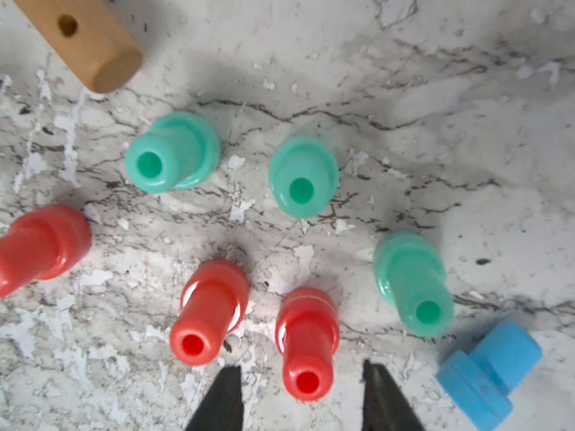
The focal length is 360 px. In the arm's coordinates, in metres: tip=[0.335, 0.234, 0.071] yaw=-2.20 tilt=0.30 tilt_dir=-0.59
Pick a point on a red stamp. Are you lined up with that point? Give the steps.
Red stamp: pixel (307, 343)
Spot straight below the gripper: (296, 290)
Error right in the picture ≈ 0.004 m
Error up in the picture ≈ -0.008 m
Picture right, in the arm's axes = (cos(yaw), sin(yaw)) = (cos(-2.20), sin(-2.20)) = (-0.589, -0.808)
Picture up, in the arm's axes = (-sin(yaw), cos(yaw)) = (0.808, -0.589)
Move = error right * picture right + error up * picture up = 0.004 * (-0.589, -0.808) + (-0.008) * (0.808, -0.589) = (-0.009, 0.001) m
Goal = tip + move = (0.335, 0.234) + (-0.009, 0.001) = (0.326, 0.235) m
Length of the move = sqrt((-0.009)^2 + 0.001^2) = 0.009 m
Lined up (within 0.02 m)? 0.009 < 0.02, so yes
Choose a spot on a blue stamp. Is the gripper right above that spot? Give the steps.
Blue stamp: pixel (491, 375)
Spot straight below the gripper: (296, 290)
Error right in the picture ≈ 0.075 m
Error up in the picture ≈ -0.027 m
Picture right, in the arm's axes = (cos(yaw), sin(yaw)) = (cos(-2.20), sin(-2.20)) = (-0.589, -0.808)
Picture up, in the arm's axes = (-sin(yaw), cos(yaw)) = (0.808, -0.589)
Move = error right * picture right + error up * picture up = 0.075 * (-0.589, -0.808) + (-0.027) * (0.808, -0.589) = (-0.066, -0.045) m
Goal = tip + move = (0.335, 0.234) + (-0.066, -0.045) = (0.269, 0.189) m
Length of the move = sqrt((-0.066)^2 + (-0.045)^2) = 0.080 m
Lined up (within 0.02 m)? 0.080 >= 0.02, so no
